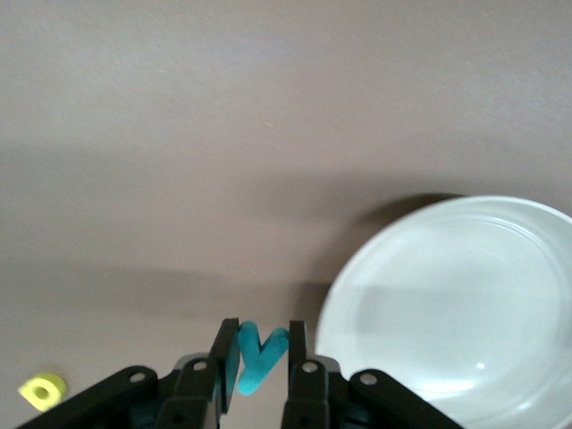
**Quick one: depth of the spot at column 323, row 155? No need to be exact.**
Depth: 22 cm.

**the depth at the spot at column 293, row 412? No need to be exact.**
Close to 9 cm.

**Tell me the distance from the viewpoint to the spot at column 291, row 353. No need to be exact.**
13 cm, roughly.

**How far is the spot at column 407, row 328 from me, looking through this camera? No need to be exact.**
24 cm, roughly.

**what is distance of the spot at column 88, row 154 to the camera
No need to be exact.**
Its depth is about 22 cm.

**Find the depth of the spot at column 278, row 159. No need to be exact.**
Around 22 cm.

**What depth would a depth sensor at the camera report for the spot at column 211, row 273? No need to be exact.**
I'd estimate 24 cm.

